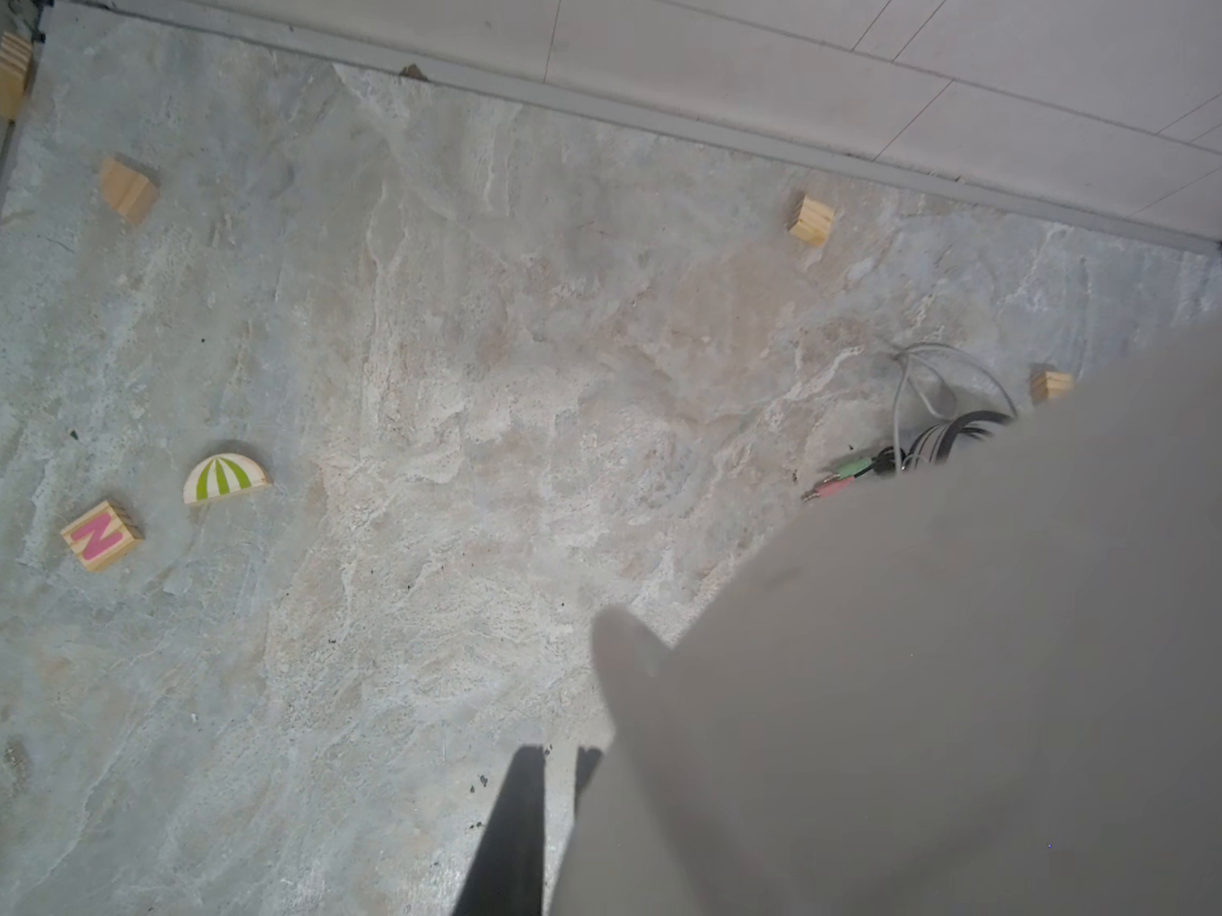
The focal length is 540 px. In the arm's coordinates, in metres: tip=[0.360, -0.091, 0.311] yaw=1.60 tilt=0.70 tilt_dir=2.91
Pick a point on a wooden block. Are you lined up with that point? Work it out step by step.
Wooden block: pixel (101, 537)
Spot straight below the gripper: (550, 776)
Offset right in the picture ≈ -0.219 m
Offset up in the picture ≈ 0.059 m
Picture right, in the arm's axes = (cos(yaw), sin(yaw)) = (cos(1.60), sin(1.60)) = (-0.029, 1.000)
Picture up, in the arm's axes = (-sin(yaw), cos(yaw)) = (-1.000, -0.029)
Move = offset right × picture right + offset up × picture up = -0.219 × (-0.029, 1.000) + 0.059 × (-1.000, -0.029) = (-0.053, -0.221) m
New position = tip + move = (0.360, -0.091) + (-0.053, -0.221) = (0.307, -0.312) m
Distance to move = √((-0.053)² + (-0.221)²) = 0.227 m
Lined up (within 0.02 m)? 0.227 ≥ 0.02, so no
